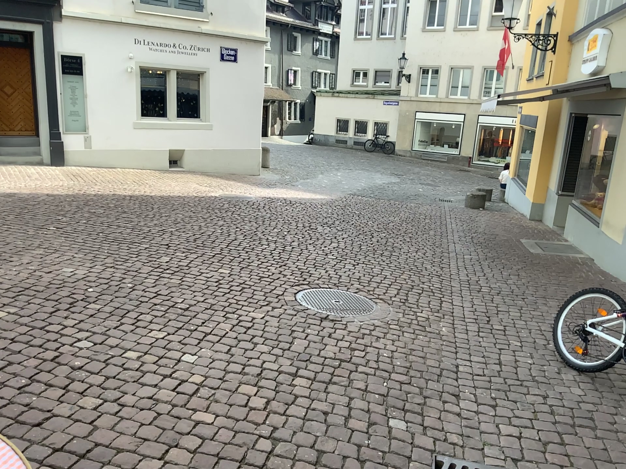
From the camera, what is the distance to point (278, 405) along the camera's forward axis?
2.73 metres

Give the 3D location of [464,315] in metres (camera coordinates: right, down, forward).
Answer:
(1.39, 0.71, 4.62)

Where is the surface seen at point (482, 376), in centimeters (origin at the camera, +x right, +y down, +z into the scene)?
(114, 93, 342)

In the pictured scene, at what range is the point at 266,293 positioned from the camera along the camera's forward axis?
4.47 metres

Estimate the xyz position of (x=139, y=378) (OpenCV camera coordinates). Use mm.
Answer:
(-915, 782, 2830)

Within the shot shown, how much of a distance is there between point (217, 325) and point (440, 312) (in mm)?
2027

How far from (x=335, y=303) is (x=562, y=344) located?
5.75ft

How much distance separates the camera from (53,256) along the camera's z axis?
15.6 ft

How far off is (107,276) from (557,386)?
3516 millimetres

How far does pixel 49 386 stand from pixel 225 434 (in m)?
0.97

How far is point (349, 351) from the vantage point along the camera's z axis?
11.6 feet

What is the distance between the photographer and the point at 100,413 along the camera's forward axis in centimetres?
248

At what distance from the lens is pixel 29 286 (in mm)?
3957

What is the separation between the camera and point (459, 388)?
3221 mm

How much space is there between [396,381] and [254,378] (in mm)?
877

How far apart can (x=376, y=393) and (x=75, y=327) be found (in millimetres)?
1946

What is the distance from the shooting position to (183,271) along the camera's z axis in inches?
189

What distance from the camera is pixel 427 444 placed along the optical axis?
2.57 m
